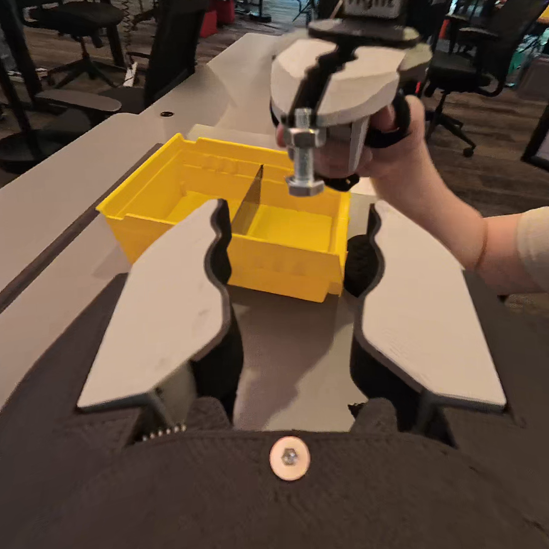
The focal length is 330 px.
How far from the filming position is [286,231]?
534mm

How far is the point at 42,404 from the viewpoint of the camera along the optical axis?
0.224 ft

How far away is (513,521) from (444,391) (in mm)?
20

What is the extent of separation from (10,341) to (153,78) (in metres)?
0.950

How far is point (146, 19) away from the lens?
4219 millimetres

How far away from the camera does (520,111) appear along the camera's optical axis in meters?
2.936

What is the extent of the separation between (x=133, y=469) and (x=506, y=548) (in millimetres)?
51

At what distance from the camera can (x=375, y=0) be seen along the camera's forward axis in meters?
0.196

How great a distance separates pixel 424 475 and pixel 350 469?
0.010 m

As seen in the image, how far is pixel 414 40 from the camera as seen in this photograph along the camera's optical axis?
0.179m

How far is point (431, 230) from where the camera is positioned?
1.142ft

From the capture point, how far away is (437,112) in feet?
7.137

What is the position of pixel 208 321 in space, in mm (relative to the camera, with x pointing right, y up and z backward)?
(-15, -10, -80)

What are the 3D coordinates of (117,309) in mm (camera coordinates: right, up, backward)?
(-37, -7, -85)

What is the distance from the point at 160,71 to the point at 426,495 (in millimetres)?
1273

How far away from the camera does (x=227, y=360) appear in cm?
7.7

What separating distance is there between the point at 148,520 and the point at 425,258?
0.081 m

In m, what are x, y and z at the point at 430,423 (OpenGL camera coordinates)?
(0.029, -0.027, -0.065)
